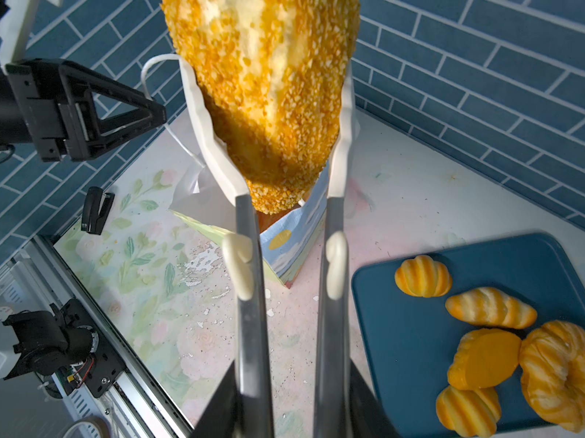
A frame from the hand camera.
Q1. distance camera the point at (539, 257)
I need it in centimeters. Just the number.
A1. 45.9

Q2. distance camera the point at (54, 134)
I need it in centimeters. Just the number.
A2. 20.2

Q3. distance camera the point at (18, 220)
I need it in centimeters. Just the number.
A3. 56.2

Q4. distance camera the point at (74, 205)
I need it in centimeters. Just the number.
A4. 64.4

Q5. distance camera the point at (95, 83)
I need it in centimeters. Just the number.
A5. 20.1

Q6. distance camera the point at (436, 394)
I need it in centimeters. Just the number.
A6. 40.1

